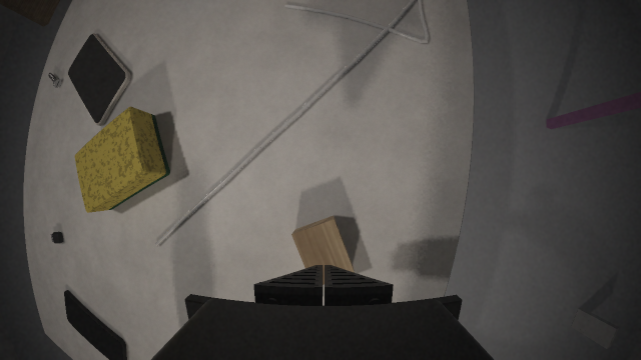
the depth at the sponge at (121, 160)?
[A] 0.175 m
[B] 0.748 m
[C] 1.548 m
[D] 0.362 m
A

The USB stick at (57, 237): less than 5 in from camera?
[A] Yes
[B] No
B

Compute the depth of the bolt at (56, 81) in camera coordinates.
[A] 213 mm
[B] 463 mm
A

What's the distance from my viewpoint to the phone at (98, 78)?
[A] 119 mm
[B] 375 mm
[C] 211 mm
C

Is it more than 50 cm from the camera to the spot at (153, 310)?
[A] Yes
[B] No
B

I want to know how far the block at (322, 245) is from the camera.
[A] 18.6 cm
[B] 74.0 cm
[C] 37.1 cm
A

